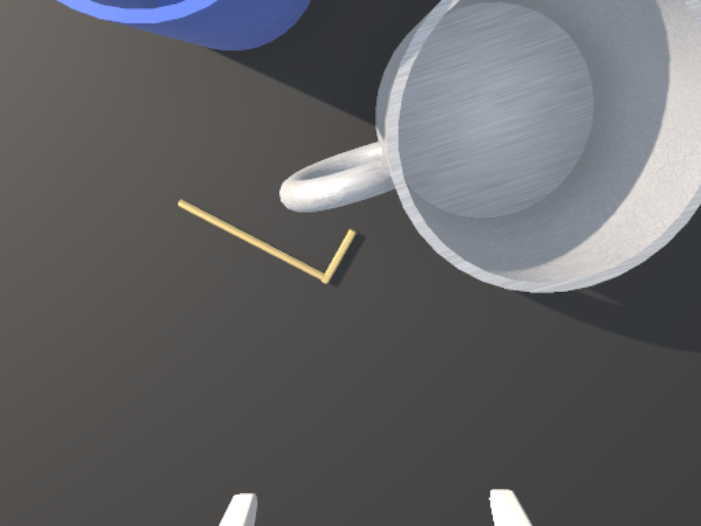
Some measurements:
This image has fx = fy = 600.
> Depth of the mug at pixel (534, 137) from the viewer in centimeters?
23.9cm
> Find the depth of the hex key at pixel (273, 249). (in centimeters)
25.5cm
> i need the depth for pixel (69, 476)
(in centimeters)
29.1cm
